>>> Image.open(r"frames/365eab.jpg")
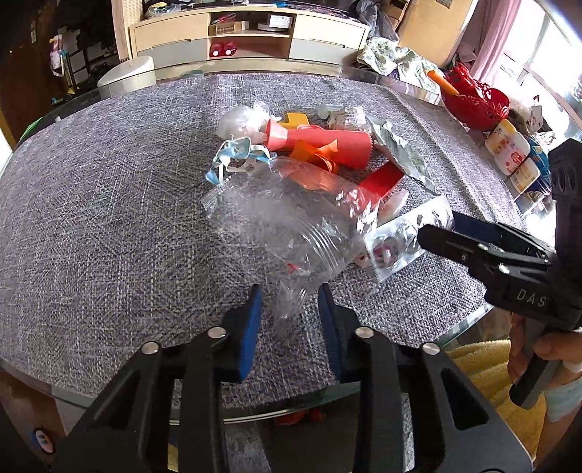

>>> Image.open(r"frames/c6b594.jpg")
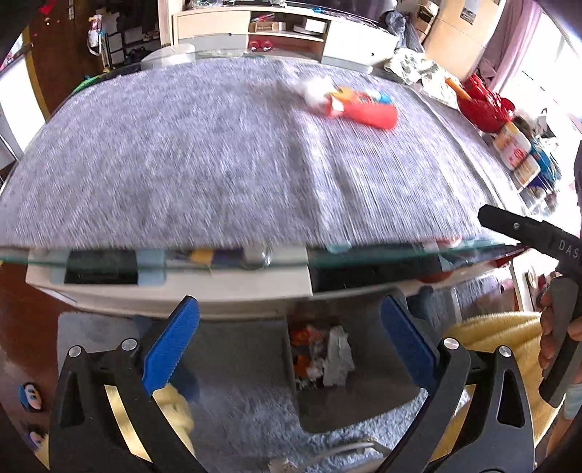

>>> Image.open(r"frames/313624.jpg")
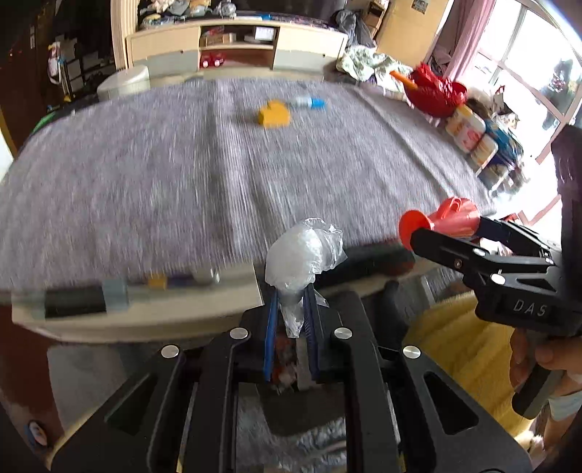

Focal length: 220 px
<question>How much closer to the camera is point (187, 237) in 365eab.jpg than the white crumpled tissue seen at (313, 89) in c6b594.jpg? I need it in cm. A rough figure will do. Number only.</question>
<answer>9</answer>
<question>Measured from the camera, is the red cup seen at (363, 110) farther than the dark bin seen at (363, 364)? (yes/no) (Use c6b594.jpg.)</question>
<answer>no</answer>
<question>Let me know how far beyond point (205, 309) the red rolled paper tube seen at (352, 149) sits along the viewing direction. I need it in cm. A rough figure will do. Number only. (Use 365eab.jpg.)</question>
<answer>5</answer>
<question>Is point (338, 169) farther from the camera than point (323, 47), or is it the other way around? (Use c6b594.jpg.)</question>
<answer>point (323, 47)</answer>
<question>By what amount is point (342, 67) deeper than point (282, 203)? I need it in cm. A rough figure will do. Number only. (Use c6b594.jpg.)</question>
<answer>103</answer>
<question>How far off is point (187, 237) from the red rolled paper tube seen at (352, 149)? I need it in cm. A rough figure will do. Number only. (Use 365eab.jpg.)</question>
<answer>14</answer>
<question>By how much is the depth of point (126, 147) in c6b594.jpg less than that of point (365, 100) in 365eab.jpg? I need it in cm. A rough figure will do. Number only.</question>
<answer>11</answer>
